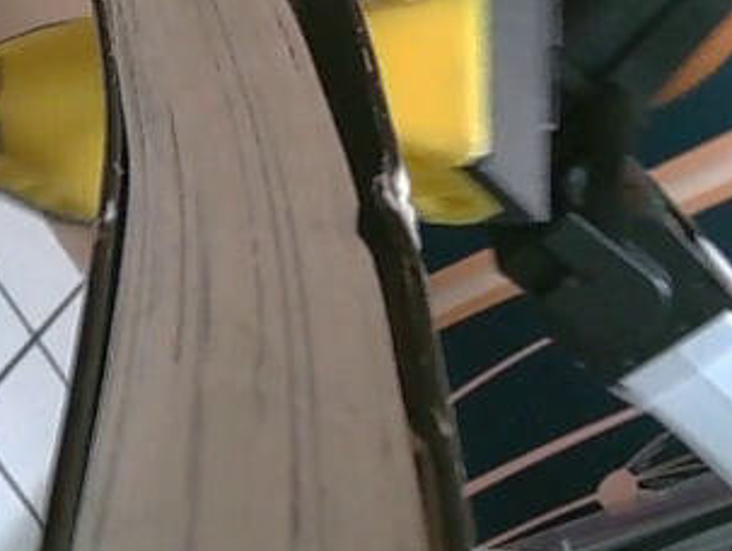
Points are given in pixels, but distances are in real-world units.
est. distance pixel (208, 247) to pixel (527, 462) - 74.2 cm
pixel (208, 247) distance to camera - 7.2 cm
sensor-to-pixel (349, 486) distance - 6.2 cm
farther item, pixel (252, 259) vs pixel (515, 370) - Pixel (515, 370)
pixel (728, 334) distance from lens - 35.9 cm
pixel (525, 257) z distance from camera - 32.9 cm
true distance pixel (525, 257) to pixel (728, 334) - 8.5 cm
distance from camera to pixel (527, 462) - 78.5 cm
